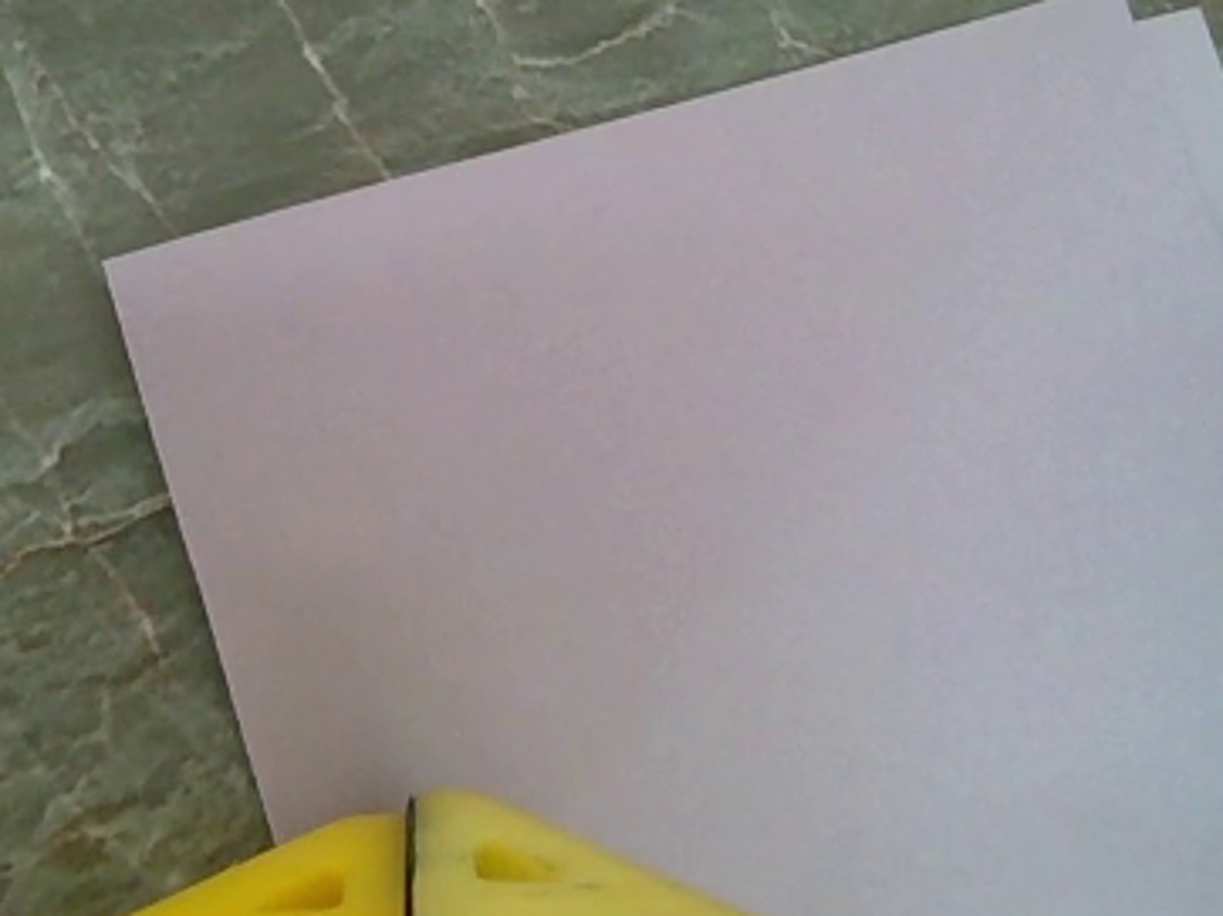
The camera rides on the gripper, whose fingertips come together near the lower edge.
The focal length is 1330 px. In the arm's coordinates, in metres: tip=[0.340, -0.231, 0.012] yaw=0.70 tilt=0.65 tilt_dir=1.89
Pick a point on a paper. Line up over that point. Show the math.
Paper: pixel (788, 481)
Where the gripper would land: (425, 868)
Offset right in the picture ≈ 0.030 m
Offset up in the picture ≈ 0.028 m
Picture right, in the arm's axes = (cos(yaw), sin(yaw)) = (cos(0.70), sin(0.70)) = (0.765, 0.644)
Picture up, in the arm's axes = (-sin(yaw), cos(yaw)) = (-0.644, 0.765)
Move = offset right × picture right + offset up × picture up = 0.030 × (0.765, 0.644) + 0.028 × (-0.644, 0.765) = (0.005, 0.041) m
Target = tip + move = (0.340, -0.231) + (0.005, 0.041) = (0.345, -0.190) m
Length of the move = √(0.005² + 0.041²) = 0.041 m
Lined up already (within 0.02 m)? 0.041 ≥ 0.02, so no
